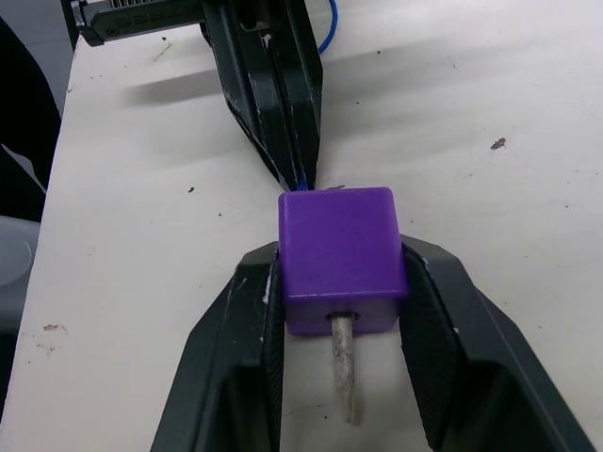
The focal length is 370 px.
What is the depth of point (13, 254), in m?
0.264
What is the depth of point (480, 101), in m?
0.136
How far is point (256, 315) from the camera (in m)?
0.066
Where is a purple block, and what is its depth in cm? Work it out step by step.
Pixel: (340, 247)
Edges: (339, 189), (346, 311)
Size in the image = sqrt((346 - 339)**2 + (311 - 189)**2) = 122 px
Actual size ~ 2.8 cm
Distance from the camera = focal length * actual size / size in the image = 370 * 2.8 / 122 = 8.5 cm
